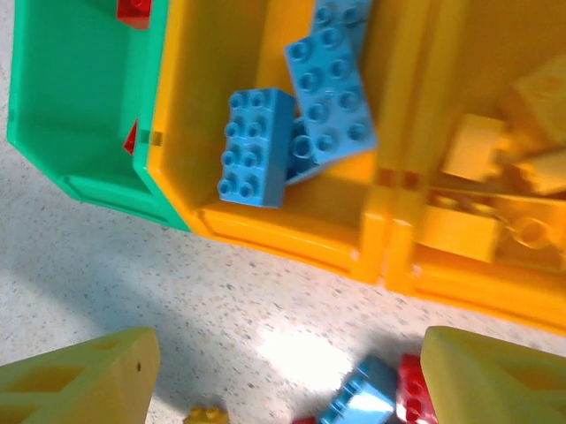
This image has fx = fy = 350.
Depth-wise, along the approach, the green bin at <80, 107> lies in front of the fingers by 195 millimetres.
Relative to the jaws, the side-to-side position of the green bin at <80, 107> is 154 millimetres left.
In the camera picture, the jaws need to travel toward the green bin at <80, 107> by going up.
